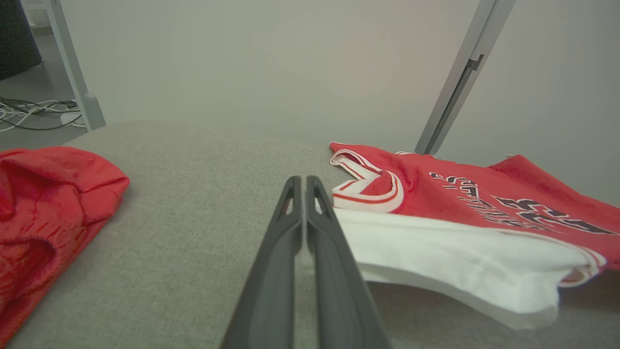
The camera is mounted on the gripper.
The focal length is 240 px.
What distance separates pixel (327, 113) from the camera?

24.8 in.

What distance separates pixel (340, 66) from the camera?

22.1 in.

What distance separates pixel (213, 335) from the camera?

5.6 in.

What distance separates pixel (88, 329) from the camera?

5.3 in.

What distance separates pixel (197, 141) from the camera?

13.0 in.

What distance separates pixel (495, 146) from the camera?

24.6 in.

